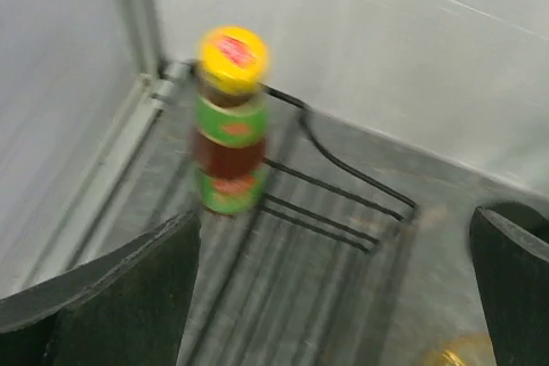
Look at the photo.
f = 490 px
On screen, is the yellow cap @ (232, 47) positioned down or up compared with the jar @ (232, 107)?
Up
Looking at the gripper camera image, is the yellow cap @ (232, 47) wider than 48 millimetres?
No
